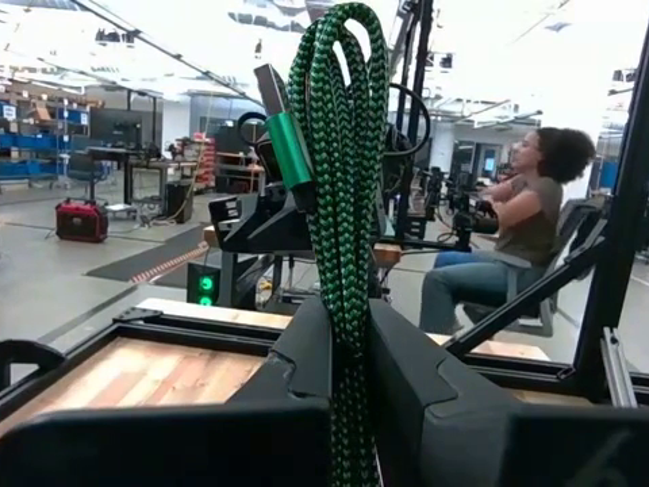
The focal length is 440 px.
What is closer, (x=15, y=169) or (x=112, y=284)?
(x=112, y=284)

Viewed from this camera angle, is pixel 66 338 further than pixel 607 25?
No

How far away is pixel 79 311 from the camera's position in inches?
117.11

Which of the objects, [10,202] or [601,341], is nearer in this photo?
[601,341]

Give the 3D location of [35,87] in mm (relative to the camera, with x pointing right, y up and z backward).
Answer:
(-3471, 1876, -5156)

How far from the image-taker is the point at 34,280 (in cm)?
348.4

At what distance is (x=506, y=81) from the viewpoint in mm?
4979

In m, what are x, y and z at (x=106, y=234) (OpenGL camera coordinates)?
(-2.497, 0.100, -4.935)

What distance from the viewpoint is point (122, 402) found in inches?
21.05

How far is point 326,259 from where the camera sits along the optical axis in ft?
0.32

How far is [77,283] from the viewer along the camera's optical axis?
3509 mm

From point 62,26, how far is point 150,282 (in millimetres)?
3590

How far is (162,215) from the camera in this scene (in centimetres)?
568.5

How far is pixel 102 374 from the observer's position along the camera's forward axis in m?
0.59

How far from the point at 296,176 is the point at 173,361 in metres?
0.62

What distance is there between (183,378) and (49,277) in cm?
361.1

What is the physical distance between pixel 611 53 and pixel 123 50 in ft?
18.19
